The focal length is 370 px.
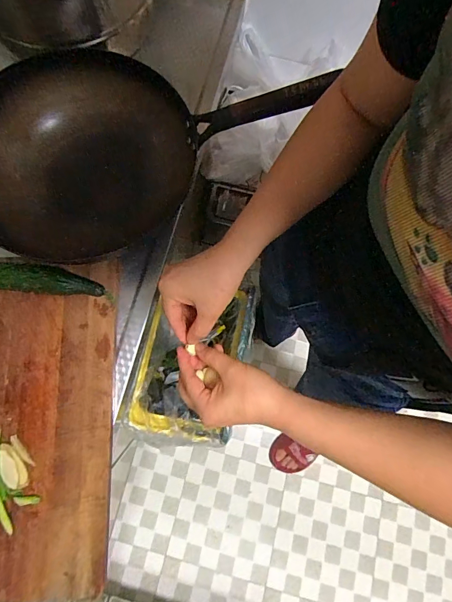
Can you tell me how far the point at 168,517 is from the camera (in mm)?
1186

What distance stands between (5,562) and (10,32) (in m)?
0.64

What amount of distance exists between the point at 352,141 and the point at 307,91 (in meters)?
0.12

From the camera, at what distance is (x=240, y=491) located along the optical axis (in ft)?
4.00

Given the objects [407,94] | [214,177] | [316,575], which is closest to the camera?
[407,94]

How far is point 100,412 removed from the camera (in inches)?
18.20

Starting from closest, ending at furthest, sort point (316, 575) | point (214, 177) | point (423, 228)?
point (423, 228) < point (214, 177) < point (316, 575)

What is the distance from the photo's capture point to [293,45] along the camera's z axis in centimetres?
69.9

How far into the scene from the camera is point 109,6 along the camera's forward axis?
430 millimetres

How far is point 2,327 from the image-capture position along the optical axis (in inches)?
18.45

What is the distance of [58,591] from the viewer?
435 mm

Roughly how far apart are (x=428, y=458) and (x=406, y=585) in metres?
1.17

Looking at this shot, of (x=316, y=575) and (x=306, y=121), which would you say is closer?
(x=306, y=121)

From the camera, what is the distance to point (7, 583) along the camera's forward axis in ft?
1.42

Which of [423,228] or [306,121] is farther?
[306,121]

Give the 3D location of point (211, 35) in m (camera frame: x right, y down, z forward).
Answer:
(-0.029, -0.539, 0.676)

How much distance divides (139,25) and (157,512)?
1.24 m

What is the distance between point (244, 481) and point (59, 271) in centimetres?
100.1

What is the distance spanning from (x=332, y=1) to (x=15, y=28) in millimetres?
558

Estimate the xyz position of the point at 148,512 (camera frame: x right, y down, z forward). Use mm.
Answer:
(-232, 611, 1183)

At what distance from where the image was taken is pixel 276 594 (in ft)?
3.86

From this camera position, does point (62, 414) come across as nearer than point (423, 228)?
No

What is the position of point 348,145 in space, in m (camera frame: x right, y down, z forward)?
(0.122, -0.158, 0.354)
